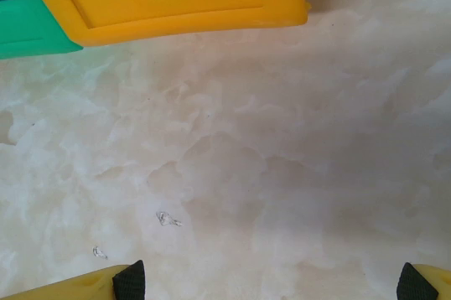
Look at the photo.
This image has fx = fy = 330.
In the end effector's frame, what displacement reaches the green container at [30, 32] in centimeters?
left: 12.4, then up: 5.7, then forward: 11.3
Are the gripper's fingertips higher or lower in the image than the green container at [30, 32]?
lower
